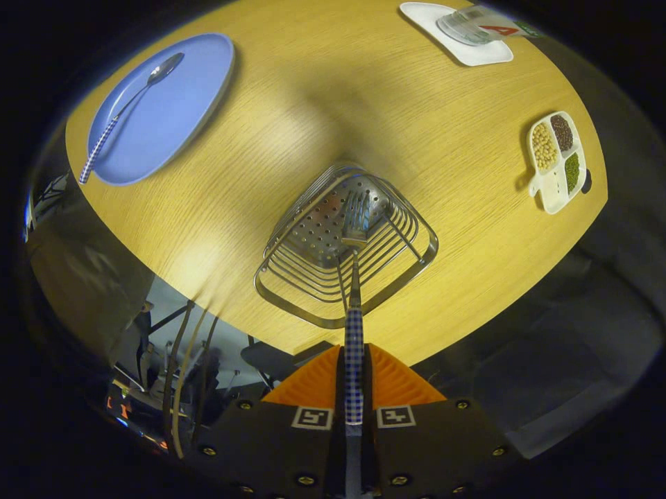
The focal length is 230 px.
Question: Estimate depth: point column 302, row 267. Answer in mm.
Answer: approximately 244 mm

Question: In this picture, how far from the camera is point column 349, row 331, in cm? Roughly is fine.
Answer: approximately 13 cm

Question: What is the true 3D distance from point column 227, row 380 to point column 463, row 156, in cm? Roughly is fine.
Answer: approximately 241 cm

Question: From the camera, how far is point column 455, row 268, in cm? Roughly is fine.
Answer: approximately 27 cm

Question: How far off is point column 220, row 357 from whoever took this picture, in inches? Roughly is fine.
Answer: approximately 57 in

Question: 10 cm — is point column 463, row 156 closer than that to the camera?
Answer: no

